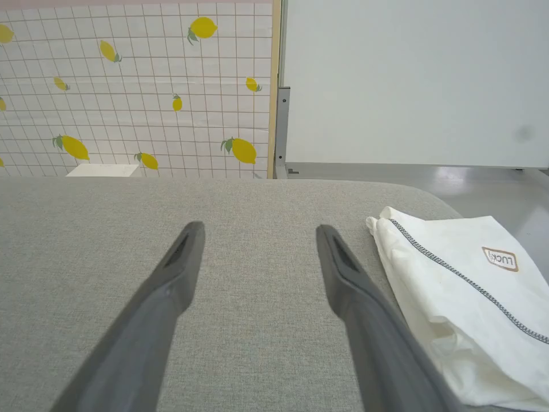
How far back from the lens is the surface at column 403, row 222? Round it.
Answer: Depth: 33cm.
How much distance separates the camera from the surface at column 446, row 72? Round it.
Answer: It's about 100cm away.
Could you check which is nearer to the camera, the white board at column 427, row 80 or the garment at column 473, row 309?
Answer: The garment is the nearer one.
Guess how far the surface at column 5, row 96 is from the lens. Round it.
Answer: The camera is 81cm from the surface at column 5, row 96.
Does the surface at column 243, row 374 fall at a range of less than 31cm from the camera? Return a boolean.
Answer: true
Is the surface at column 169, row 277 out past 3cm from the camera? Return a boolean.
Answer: true
